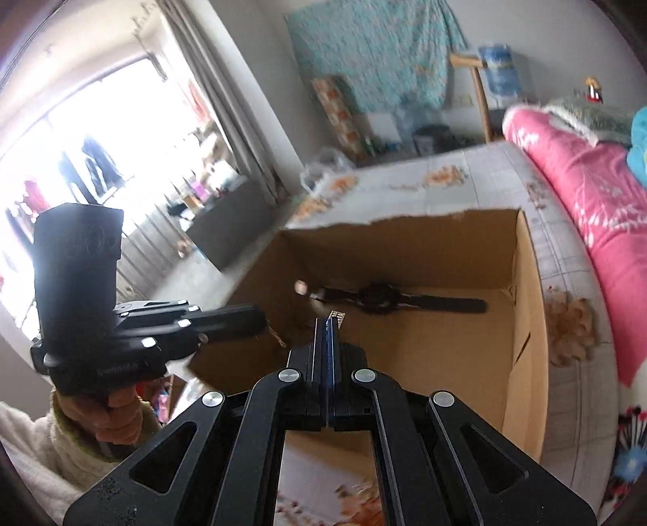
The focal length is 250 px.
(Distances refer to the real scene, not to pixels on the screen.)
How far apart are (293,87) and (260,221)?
1153mm

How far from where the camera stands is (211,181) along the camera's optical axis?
1697 mm

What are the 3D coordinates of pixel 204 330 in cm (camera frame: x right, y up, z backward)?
(-7.4, -3.8, -12.9)

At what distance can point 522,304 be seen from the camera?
0.167 m

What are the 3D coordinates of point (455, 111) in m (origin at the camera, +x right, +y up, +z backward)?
(0.969, 1.198, -1.475)

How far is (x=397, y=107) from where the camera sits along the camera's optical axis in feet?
5.138

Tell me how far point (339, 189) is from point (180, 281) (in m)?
1.852

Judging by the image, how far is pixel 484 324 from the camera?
0.752 feet

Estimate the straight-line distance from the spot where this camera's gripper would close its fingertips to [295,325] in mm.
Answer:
229

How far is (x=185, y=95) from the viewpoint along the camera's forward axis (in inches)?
68.24

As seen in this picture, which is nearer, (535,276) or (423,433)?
(423,433)

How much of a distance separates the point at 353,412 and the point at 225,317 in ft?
0.333

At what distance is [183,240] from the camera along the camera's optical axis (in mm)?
2286

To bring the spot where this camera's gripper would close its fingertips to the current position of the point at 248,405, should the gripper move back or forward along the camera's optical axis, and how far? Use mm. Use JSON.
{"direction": "back", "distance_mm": 66}

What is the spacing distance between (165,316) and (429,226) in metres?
0.248

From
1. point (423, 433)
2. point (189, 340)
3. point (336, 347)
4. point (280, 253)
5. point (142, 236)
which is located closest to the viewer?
point (423, 433)

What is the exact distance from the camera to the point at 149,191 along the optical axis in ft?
6.285

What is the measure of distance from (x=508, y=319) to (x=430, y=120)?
1906 millimetres

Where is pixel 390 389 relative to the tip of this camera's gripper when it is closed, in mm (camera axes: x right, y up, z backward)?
(19, -5, 55)

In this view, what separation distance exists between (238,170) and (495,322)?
1975 millimetres

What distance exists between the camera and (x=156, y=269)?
206.8cm

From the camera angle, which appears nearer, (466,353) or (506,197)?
(466,353)

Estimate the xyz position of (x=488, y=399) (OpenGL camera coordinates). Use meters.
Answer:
(0.149, -0.124, -0.174)

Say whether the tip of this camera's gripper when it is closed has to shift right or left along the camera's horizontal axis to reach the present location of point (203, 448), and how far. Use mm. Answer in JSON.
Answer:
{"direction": "left", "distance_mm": 34}

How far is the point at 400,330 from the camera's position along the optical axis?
0.275m

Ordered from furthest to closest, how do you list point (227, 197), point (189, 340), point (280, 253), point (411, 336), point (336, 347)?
point (227, 197), point (280, 253), point (411, 336), point (189, 340), point (336, 347)

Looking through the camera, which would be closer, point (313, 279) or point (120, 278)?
point (313, 279)
